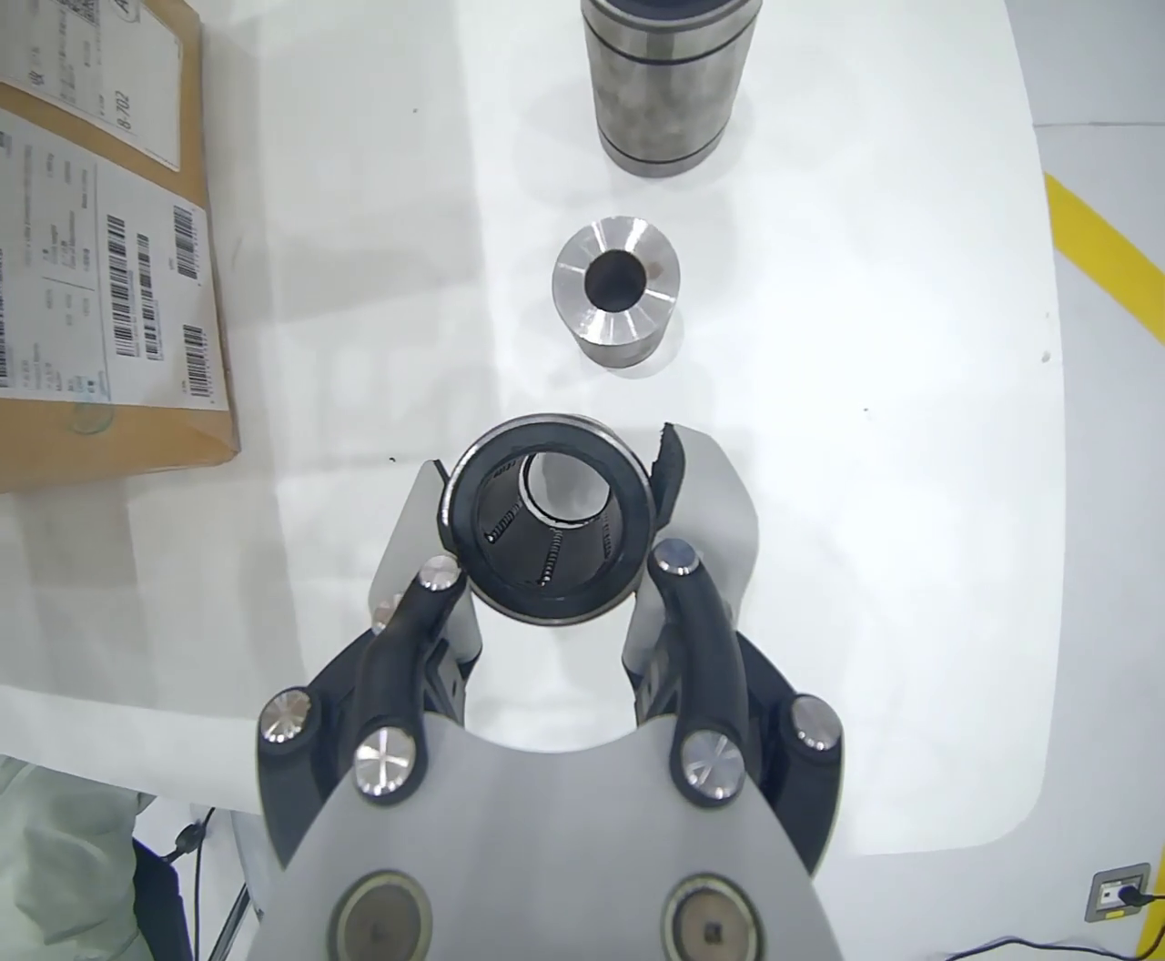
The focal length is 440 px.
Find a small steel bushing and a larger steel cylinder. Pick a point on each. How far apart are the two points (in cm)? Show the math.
Small steel bushing: at (618, 292), depth ≈ 12.8 cm
Larger steel cylinder: at (669, 82), depth ≈ 11.8 cm
Difference in the image plane ≈ 6.0 cm
Depth difference = 12.8 - 11.8 = 1.0 cm
Straight-line distance = sqrt(difference in the image plane^2 + depth difference^2) = sqrt(6.0^2 + 1.0^2) = 6.1 cm
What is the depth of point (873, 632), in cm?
16.5
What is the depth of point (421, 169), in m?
0.185
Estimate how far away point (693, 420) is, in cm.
17.2
